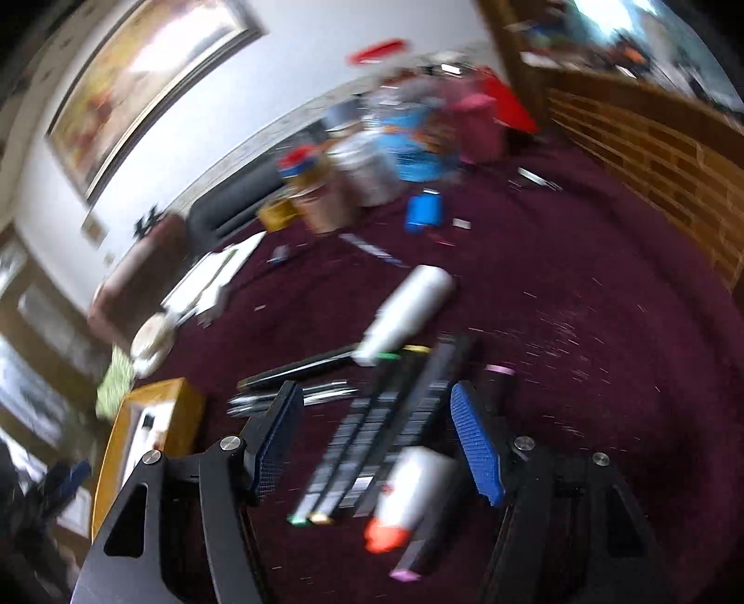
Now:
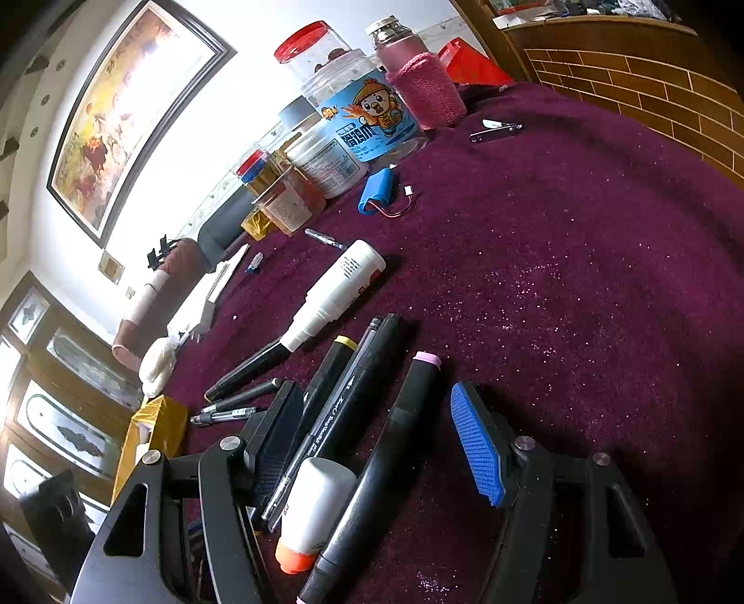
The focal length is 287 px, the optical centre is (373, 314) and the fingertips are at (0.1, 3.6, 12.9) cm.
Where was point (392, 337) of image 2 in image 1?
[468, 353]
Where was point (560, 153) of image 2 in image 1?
[588, 221]
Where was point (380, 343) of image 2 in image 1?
[461, 357]
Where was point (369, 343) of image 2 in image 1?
[449, 356]
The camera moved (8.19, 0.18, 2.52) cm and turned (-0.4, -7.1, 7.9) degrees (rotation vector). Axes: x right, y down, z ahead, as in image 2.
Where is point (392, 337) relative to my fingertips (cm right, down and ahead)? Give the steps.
In image 1: (468, 353)
Lens distortion: small
Without the rotation = (468, 353) rotated by (0.4, 7.1, -7.9) degrees = (514, 336)
Shift in x = 514 - 392 = 122 px
Pixels from centre = 514 - 373 = 141 px
Depth = (focal length * move right - pixels from centre * move ahead) / shift = (287 * 8.19 - 141 * 2.52) / 122 = (2350.53 - 355.32) / 122 = 1995.21 / 122 = 16.4 cm
Right of the camera = (x - centre x) * depth / focal length = (392 - 373) * 16.4 / 287 = 1.1 cm
Down from the camera = (y - centre y) * depth / focal length = (337 - 314) * 16.4 / 287 = 1.3 cm
From the fingertips = (right, down, depth) - fingertips = (1.1, 1.3, 16.4) - (0.1, 3.6, 12.9) = (1.0, -2.3, 3.5) cm
Is that point where the fingertips would close? no
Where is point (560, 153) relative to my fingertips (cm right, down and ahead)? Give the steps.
In image 1: (588, 221)
Lens distortion: too large to triangulate
Depth ~ 16.5 cm
Right of the camera ~ 14.9 cm
Down from the camera ~ -12.9 cm
From the fingertips = (right, down, depth) - fingertips = (14.9, -12.9, 16.5) - (0.1, 3.6, 12.9) = (14.8, -16.5, 3.6) cm
Is that point where the fingertips would close? no
